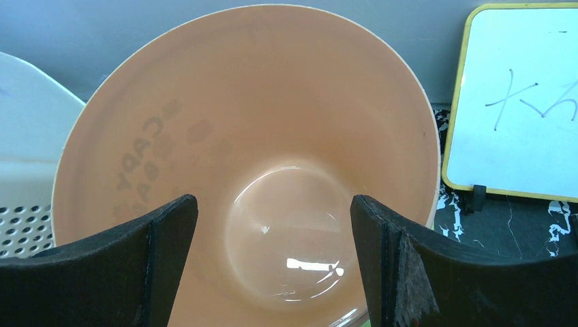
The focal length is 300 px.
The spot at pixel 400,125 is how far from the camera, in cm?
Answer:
20.2 centimetres
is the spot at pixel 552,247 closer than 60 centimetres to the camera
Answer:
yes
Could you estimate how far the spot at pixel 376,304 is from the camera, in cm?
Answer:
11.0 centimetres
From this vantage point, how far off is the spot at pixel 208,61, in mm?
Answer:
254 millimetres
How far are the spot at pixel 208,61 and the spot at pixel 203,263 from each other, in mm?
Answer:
222 millimetres
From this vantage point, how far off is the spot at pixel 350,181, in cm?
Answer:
36.8 centimetres
